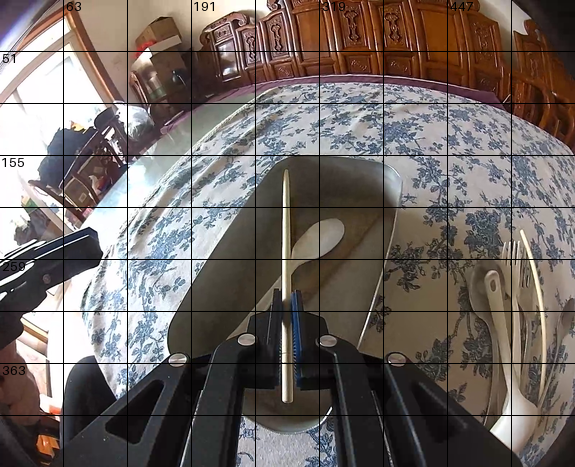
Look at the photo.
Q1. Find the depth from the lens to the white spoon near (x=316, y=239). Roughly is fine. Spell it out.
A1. Nineteen centimetres

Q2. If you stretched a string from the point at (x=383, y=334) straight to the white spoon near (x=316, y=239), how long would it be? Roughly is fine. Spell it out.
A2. Ten centimetres

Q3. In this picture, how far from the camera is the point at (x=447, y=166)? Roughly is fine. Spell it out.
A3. Twenty-two centimetres

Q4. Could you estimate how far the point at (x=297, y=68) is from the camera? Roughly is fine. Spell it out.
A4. One hundred four centimetres

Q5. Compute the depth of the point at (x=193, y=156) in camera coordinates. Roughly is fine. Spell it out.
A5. Forty-three centimetres

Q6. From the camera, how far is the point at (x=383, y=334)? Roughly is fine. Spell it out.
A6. Fourteen centimetres

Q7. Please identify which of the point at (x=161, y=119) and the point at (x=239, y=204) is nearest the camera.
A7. The point at (x=239, y=204)

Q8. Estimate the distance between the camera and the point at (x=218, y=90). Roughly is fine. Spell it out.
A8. One hundred forty-three centimetres

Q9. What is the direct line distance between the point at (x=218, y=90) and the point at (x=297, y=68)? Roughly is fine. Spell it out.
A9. Seventy-five centimetres

